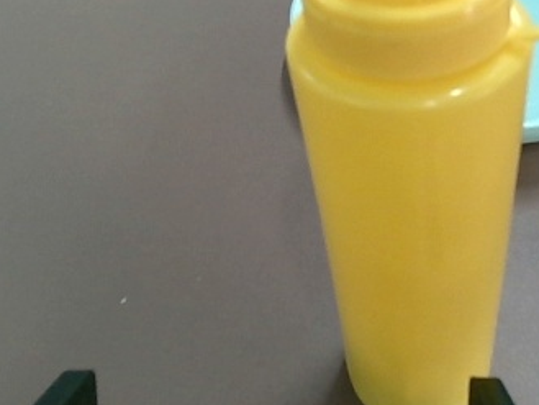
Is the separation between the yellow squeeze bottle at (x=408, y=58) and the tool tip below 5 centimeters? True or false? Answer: false
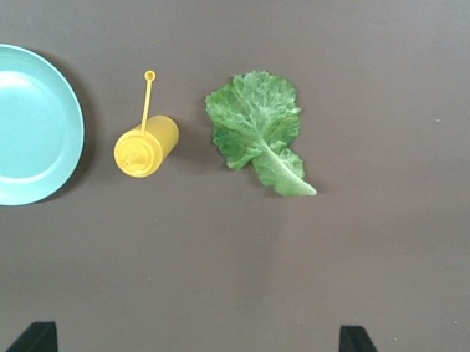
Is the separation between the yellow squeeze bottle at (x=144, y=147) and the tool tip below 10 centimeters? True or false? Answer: false
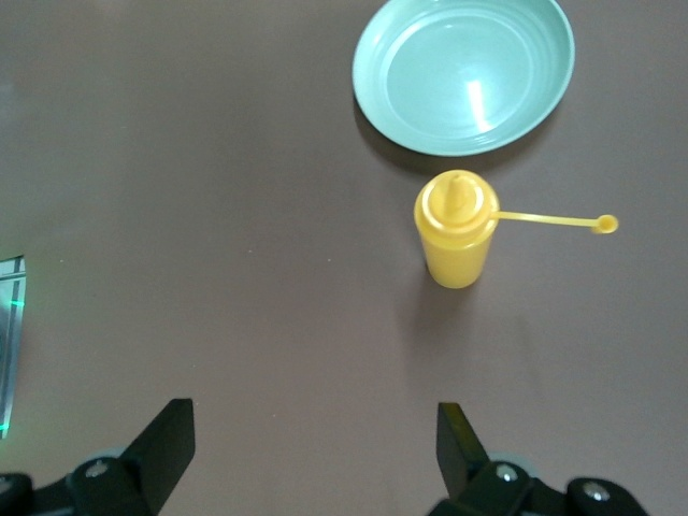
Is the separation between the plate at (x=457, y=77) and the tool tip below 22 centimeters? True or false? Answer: false
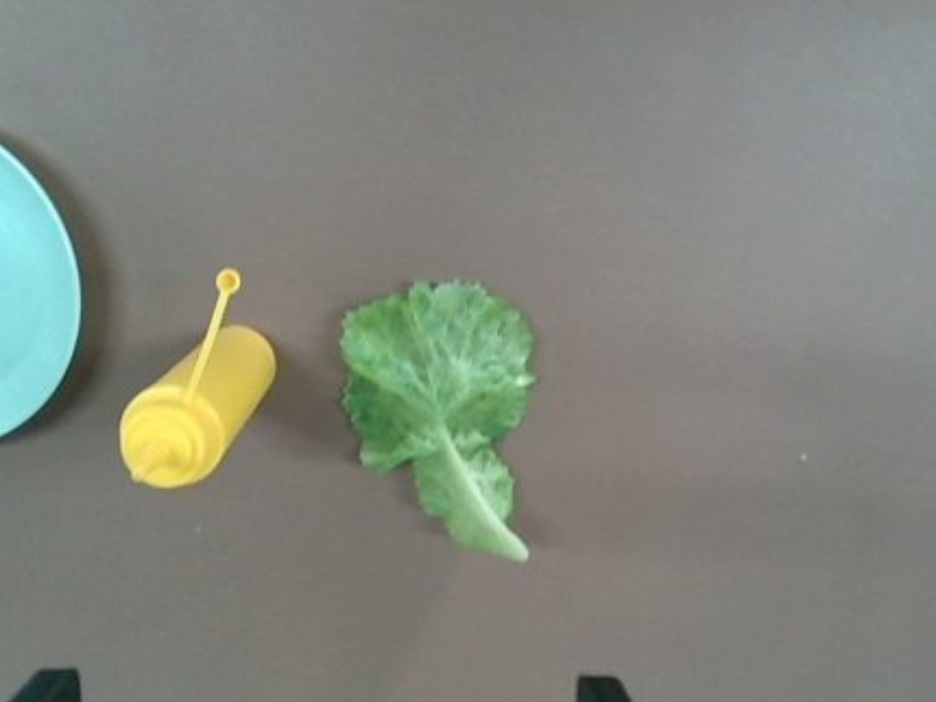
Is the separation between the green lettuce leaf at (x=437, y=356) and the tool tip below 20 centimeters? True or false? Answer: false
